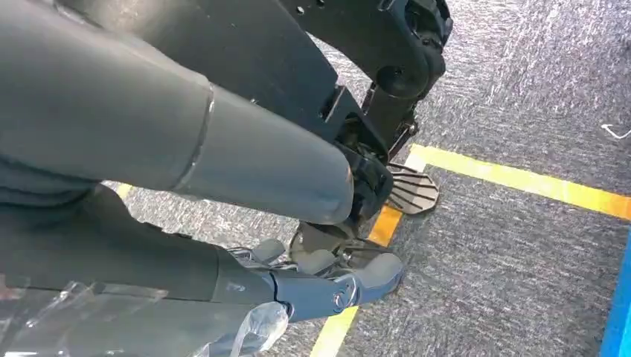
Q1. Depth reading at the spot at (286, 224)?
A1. About 0.76 m.

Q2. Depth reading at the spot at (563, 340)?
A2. About 0.56 m.

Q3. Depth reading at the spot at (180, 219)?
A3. About 0.85 m.

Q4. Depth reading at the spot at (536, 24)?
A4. About 0.78 m.

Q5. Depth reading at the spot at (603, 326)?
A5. About 0.55 m.

